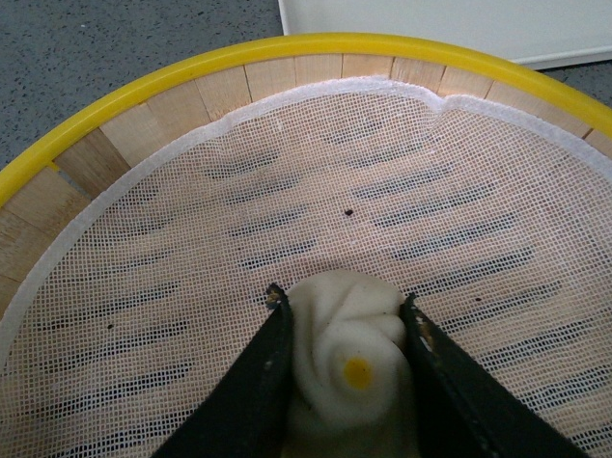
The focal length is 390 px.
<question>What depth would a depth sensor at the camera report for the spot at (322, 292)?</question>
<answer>3.6 inches</answer>
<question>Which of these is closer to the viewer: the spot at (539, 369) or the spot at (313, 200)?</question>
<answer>the spot at (539, 369)</answer>
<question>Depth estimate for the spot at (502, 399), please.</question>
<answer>2.5 inches</answer>
